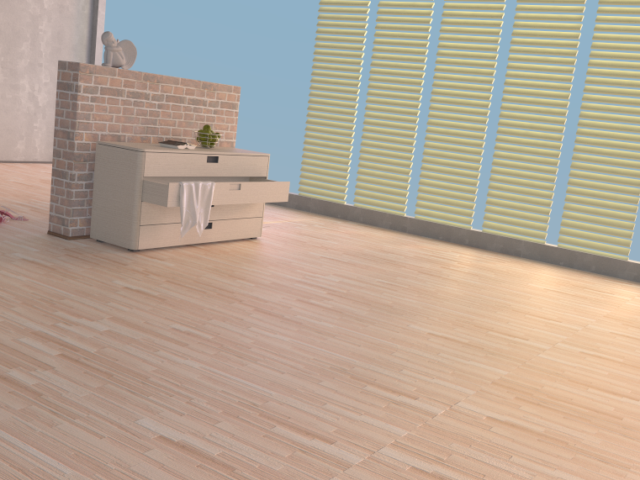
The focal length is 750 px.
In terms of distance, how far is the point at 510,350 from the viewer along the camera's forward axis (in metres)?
3.31

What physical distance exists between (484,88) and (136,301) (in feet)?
12.2

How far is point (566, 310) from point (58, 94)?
3.26 meters

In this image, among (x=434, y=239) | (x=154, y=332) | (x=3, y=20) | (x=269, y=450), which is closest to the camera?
(x=269, y=450)

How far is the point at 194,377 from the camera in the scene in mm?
2579

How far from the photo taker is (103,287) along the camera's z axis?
11.8ft

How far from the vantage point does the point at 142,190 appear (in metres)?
4.38

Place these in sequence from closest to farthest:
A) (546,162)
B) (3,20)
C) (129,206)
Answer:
(129,206)
(546,162)
(3,20)

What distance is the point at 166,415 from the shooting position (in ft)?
7.36

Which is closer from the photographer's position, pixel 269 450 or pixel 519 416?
pixel 269 450

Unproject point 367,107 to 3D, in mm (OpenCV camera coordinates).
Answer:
(431, -1192, 6678)

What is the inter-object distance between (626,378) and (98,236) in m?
3.08

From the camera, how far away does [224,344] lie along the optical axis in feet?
9.71

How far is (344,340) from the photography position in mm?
3180

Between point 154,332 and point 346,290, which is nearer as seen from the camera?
point 154,332

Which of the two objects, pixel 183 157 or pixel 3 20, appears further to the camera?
pixel 3 20

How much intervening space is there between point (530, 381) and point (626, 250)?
2973 millimetres

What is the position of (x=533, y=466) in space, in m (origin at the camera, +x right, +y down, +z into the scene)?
(0.63, 0.66, 2.17)

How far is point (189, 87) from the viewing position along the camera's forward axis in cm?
514

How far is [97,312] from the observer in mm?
3190

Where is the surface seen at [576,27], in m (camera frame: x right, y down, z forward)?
(1.94, -1.61, 5.57)

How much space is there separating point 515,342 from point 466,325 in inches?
11.1

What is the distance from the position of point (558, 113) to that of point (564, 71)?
0.33 meters
